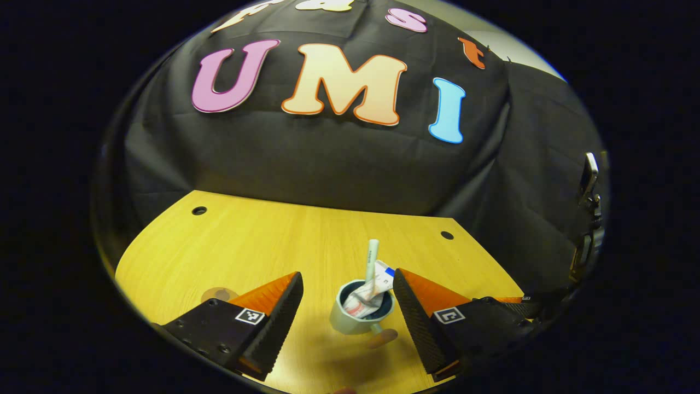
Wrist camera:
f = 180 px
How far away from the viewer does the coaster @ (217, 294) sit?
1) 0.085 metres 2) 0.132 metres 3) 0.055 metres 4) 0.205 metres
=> 4
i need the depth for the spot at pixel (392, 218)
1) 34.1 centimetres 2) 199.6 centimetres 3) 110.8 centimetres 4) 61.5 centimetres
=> 4
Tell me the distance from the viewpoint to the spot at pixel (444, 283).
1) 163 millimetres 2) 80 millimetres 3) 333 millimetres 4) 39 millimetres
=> 3
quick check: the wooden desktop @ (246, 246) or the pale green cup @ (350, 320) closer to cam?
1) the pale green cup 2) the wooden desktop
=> 1
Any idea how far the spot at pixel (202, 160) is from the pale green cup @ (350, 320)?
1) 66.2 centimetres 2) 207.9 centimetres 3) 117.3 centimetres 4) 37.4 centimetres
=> 1
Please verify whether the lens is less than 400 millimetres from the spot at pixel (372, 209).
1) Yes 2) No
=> 2
